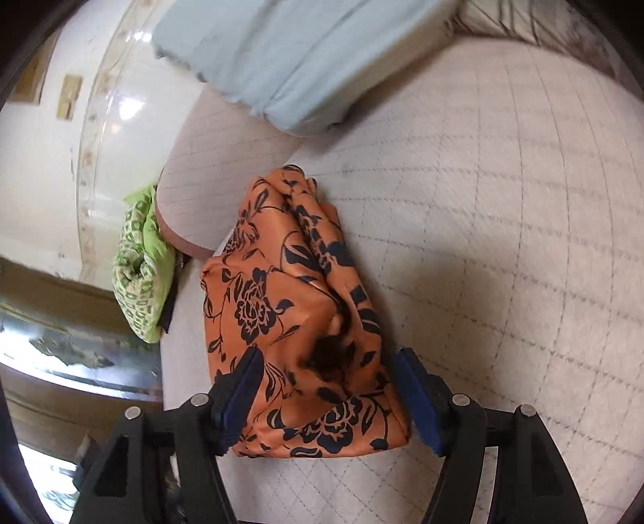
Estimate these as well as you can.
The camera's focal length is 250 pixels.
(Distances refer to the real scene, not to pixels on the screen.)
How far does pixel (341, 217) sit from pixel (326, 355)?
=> It comes to 139 millimeters.
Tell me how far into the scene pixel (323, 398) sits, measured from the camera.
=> Looks like 152 millimeters.
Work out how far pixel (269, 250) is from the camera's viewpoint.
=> Pixel (269, 250) sits about 204 millimeters away.
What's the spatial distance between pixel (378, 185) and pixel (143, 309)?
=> The distance is about 753 millimeters.
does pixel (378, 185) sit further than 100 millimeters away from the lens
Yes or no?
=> yes
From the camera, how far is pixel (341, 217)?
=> About 243 millimeters from the camera.
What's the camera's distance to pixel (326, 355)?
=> 167 millimeters from the camera.
